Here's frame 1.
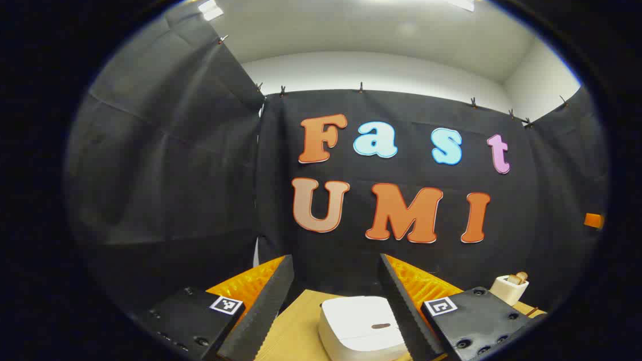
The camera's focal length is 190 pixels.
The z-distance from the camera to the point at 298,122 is 104.3 cm.
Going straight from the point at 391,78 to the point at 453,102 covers 56.9 cm.
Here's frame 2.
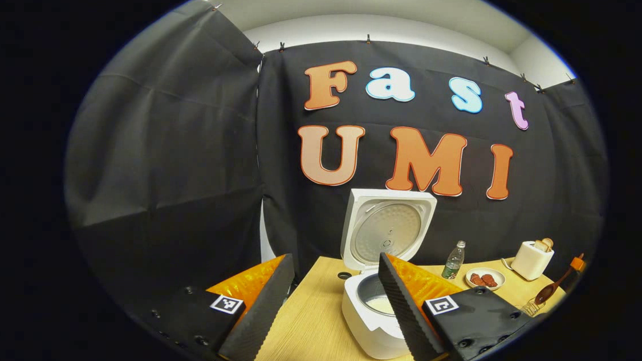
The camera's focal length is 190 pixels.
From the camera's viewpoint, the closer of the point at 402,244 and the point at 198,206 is the point at 402,244.
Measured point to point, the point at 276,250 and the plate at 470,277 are 99.3 cm apart.
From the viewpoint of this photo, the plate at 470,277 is 42.8 cm away.
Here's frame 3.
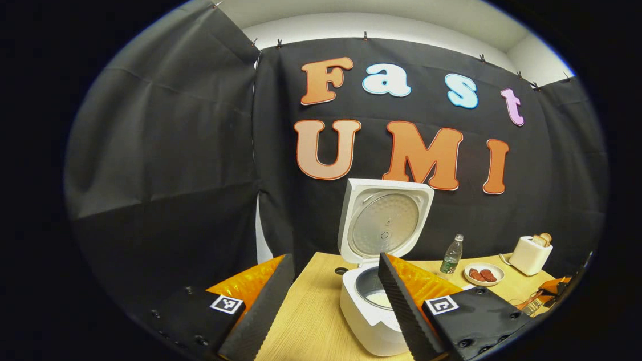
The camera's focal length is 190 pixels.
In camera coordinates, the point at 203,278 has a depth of 47.5 cm.
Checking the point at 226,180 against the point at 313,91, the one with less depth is the point at 226,180.
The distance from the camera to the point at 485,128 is 55.1 cm.
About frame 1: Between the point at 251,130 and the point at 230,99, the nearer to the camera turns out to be the point at 230,99.
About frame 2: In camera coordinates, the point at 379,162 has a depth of 71.9 cm.
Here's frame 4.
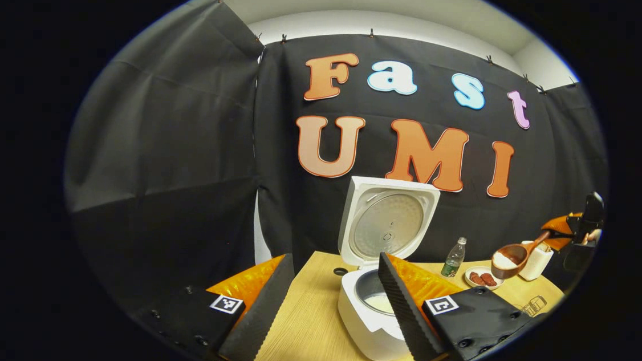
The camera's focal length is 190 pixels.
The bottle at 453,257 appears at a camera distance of 41.8 cm.
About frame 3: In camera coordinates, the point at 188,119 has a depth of 46.3 cm.
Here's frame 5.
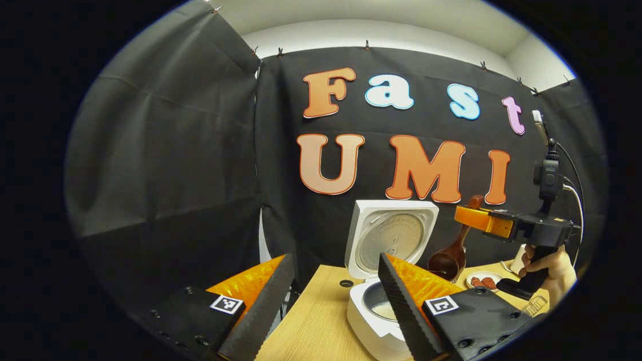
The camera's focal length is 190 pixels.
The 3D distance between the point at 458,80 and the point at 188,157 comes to 123.0 cm.
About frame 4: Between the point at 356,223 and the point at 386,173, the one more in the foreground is the point at 356,223.
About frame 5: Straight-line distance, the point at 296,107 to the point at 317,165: 35.1 cm.
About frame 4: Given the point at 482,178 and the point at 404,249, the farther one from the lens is the point at 482,178.
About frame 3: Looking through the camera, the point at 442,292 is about 6.7 cm away.
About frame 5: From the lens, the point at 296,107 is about 83.1 cm away.
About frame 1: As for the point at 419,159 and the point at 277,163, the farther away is the point at 277,163.
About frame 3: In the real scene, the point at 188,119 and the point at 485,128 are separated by 121.0 cm, point to point.
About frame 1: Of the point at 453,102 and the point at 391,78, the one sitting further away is the point at 391,78.
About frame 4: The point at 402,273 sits 10.0 cm from the camera.
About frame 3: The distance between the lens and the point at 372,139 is 71.9 cm.
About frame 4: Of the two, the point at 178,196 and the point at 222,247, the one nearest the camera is the point at 178,196.
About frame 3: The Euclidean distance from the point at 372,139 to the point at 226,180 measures 62.8 cm.
